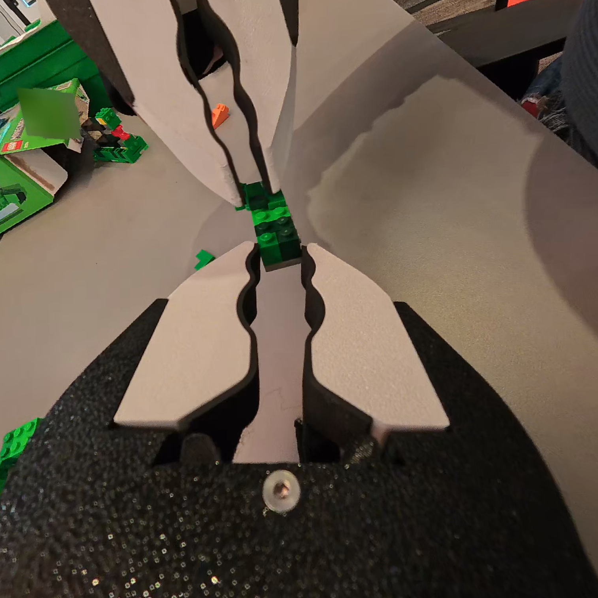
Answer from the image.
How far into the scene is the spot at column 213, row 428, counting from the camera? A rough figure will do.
71 mm

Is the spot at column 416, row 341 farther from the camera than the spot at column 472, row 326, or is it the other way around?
the spot at column 472, row 326

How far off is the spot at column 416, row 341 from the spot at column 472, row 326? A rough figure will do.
92 mm

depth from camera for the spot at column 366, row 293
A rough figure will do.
100 mm

